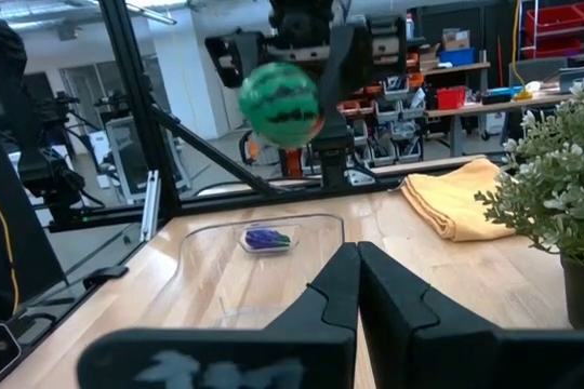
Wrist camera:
- Told to pick the object farther right in the photo, which should the robot choose: the green ball at (278, 98) or the bushy potted plant at (578, 198)?
- the bushy potted plant
- Would a rightward sideways sweep of the gripper, in the camera's view, be the direction that could clip the bushy potted plant at (578, 198)?
- yes
- Cropping away the upper part of the picture bit by bit, which of the green ball at (278, 98) or the bushy potted plant at (578, 198) is the last to remain?
- the bushy potted plant
